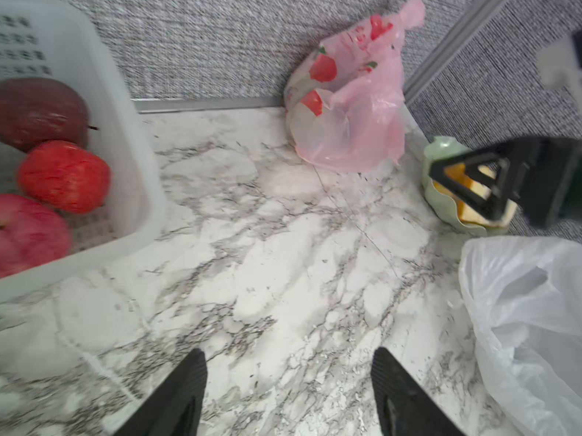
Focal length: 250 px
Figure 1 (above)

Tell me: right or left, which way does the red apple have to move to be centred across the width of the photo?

right

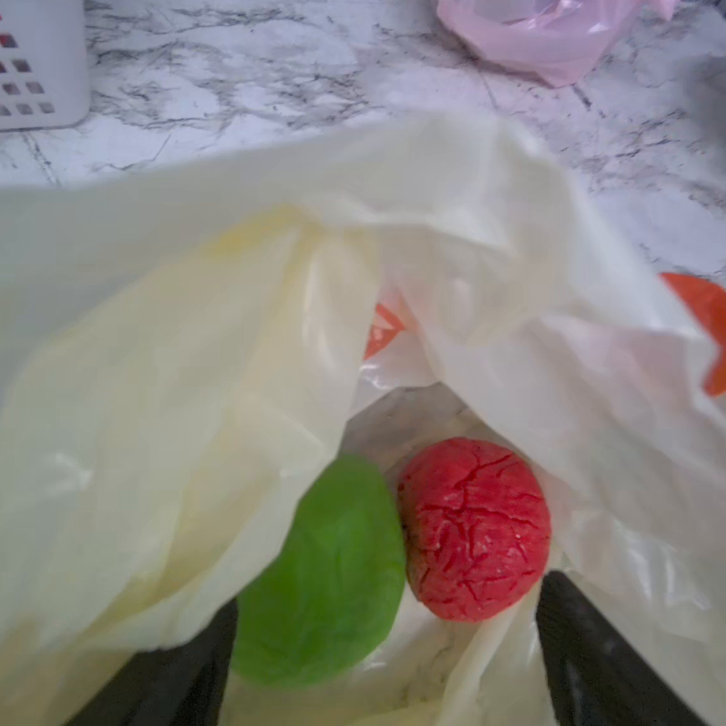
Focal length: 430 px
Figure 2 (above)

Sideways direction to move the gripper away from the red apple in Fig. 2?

left

